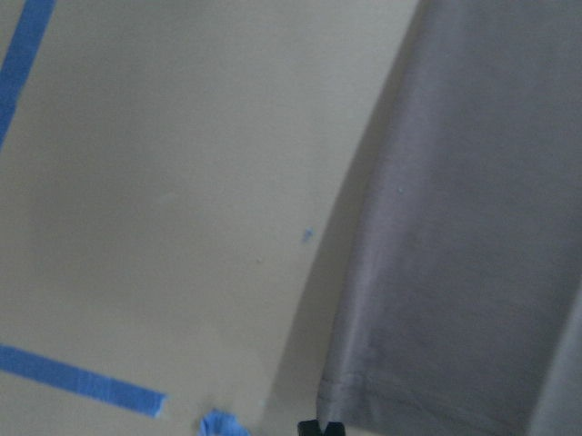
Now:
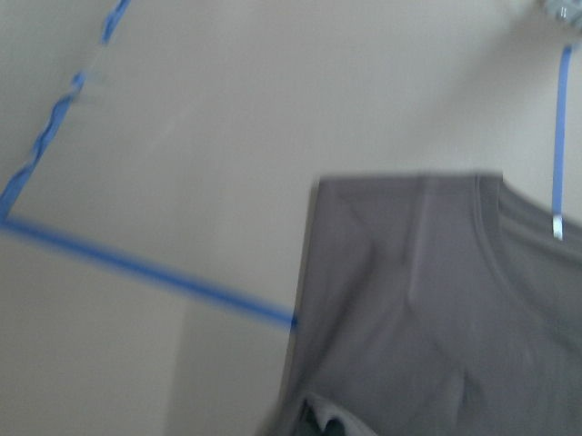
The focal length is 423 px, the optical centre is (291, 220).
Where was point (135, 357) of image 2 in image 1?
out of view
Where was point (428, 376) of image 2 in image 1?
out of view
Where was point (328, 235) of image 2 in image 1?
out of view
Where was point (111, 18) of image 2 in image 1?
out of view
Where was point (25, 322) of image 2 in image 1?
out of view
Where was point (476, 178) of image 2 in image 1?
out of view
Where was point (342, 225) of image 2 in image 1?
out of view
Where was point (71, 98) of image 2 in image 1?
out of view
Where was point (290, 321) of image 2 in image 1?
out of view
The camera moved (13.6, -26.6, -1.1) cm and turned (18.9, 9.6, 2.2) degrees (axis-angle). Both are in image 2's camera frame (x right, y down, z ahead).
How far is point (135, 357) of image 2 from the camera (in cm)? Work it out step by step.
Same point in image 1: out of view, so can't triangulate
Depth ≈ 25.8 cm
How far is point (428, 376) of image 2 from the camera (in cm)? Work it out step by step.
Same point in image 1: out of view, so can't triangulate
Depth ≈ 29.6 cm
